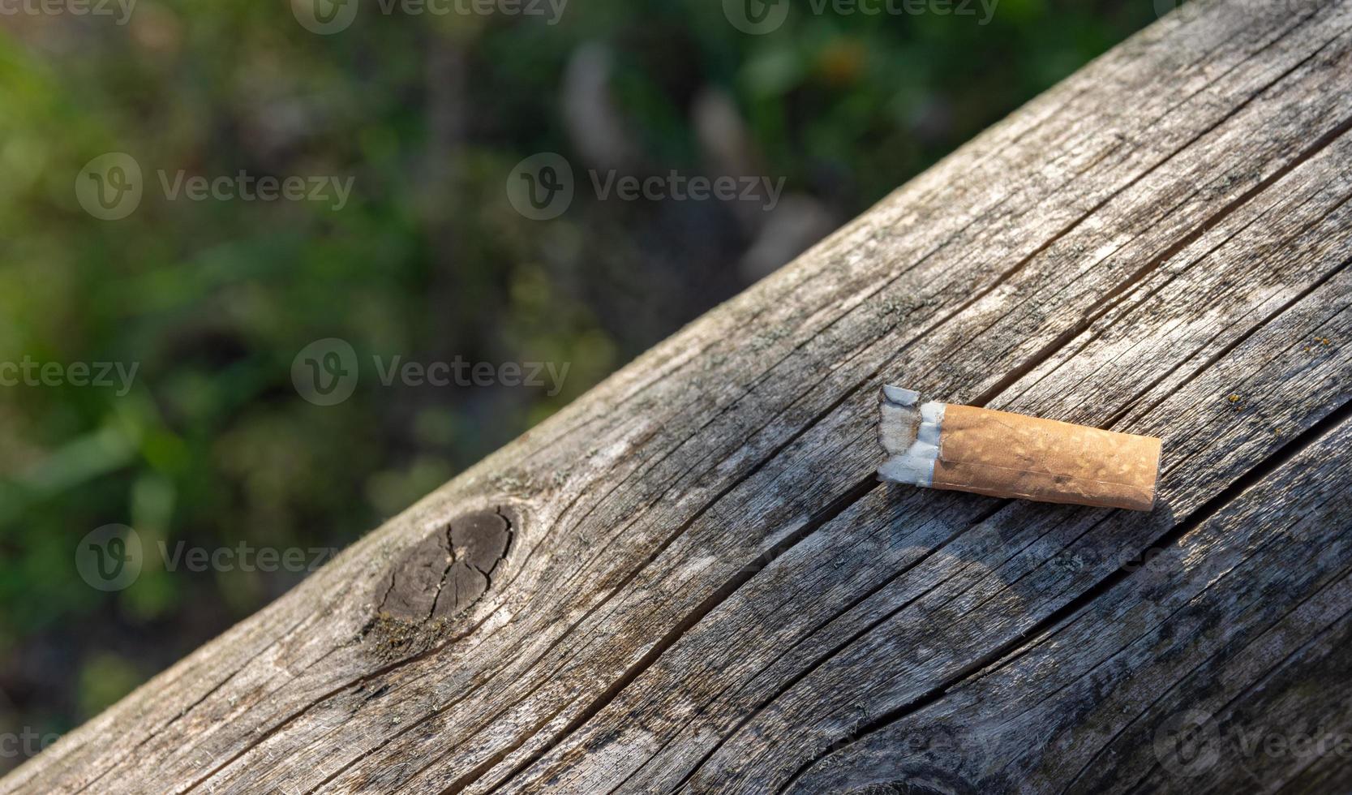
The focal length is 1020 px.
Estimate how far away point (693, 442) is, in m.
0.11
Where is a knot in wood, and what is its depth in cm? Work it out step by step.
Pixel: (448, 568)
Opposite edges: (388, 614), (510, 522)
Span in the image = sqrt((510 - 388)^2 + (614 - 522)^2) = 153 px
Physical span: about 1.6 cm
Distance from the camera = focal length * physical span / span in the image = 1020 * 1.6 / 153 = 10.7 cm
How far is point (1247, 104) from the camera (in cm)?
11.3
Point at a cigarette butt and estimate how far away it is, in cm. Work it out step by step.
Pixel: (1013, 454)
Opposite edges: (881, 433), (1156, 479)
Span in the image = sqrt((1156 - 881)^2 + (479 - 433)^2) = 279 px
Physical span: about 2.8 cm
Distance from the camera = focal length * physical span / span in the image = 1020 * 2.8 / 279 = 10.2 cm
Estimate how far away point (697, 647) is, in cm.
10.2
